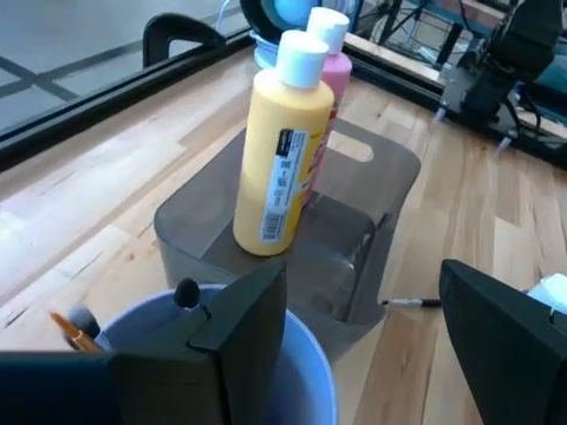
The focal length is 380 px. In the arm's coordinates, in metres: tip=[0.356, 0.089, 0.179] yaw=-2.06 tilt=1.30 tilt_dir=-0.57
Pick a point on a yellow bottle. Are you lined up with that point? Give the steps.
Yellow bottle: at (292, 98)
Where the gripper would land if lowered vertically: (331, 351)
Offset right in the image ~ -0.033 m
Offset up in the image ~ 0.140 m
Image right, in the arm's axes = (cos(yaw), sin(yaw)) = (cos(-2.06), sin(-2.06)) = (-0.470, -0.883)
Image up, in the arm's axes = (-sin(yaw), cos(yaw)) = (0.883, -0.470)
Move = offset right * image right + offset up * image up = -0.033 * (-0.470, -0.883) + 0.140 * (0.883, -0.470) = (0.139, -0.037) m
Target = tip + move = (0.356, 0.089) + (0.139, -0.037) = (0.495, 0.052) m
Distance to move = sqrt(0.139**2 + (-0.037)**2) = 0.144 m
Lined up (within 0.02 m)? 0.144 >= 0.02, so no
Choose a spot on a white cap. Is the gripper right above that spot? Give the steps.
White cap: at (328, 21)
Where the gripper would land if lowered vertically: (331, 351)
Offset right in the image ~ -0.021 m
Offset up in the image ~ 0.207 m
Image right, in the arm's axes = (cos(yaw), sin(yaw)) = (cos(-2.06), sin(-2.06)) = (-0.470, -0.883)
Image up, in the arm's axes = (-sin(yaw), cos(yaw)) = (0.883, -0.470)
Move = offset right * image right + offset up * image up = -0.021 * (-0.470, -0.883) + 0.207 * (0.883, -0.470) = (0.193, -0.079) m
Target = tip + move = (0.356, 0.089) + (0.193, -0.079) = (0.549, 0.010) m
Distance to move = sqrt(0.193**2 + (-0.079)**2) = 0.209 m
Lined up (within 0.02 m)? 0.209 >= 0.02, so no
